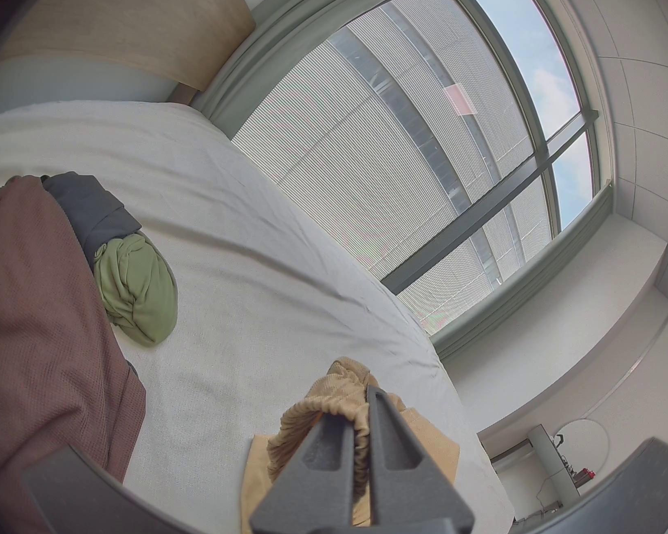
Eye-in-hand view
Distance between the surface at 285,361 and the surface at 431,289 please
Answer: roughly 144 cm
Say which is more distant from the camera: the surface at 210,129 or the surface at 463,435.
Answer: the surface at 210,129
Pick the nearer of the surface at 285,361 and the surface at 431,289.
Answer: the surface at 285,361
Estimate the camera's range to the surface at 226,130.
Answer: roughly 86 cm
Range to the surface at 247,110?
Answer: roughly 83 cm
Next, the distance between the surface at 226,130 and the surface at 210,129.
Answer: roughly 13 cm
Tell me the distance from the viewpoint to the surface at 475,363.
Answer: roughly 159 cm
